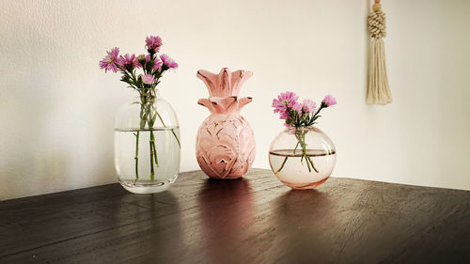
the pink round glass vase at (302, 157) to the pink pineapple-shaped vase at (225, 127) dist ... 16 centimeters
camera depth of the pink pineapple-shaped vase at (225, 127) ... 78 centimeters
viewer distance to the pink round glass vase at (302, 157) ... 68 centimeters
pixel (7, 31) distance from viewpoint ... 65 centimeters
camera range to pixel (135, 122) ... 66 centimeters
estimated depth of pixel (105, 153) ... 77 centimeters
